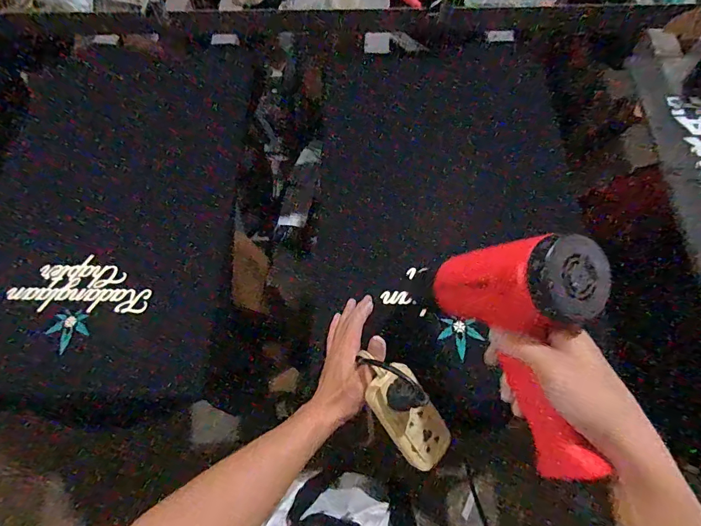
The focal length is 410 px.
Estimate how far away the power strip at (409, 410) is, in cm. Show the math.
Opposite edges: (362, 350), (437, 465)
Physical span: about 15.1 cm
Span in pixels = sqrt((437 - 362)^2 + (465 - 350)^2) = 137 px
Depth = focal length * physical span / span in pixels = 410 * 15.1 / 137 = 45.2 cm
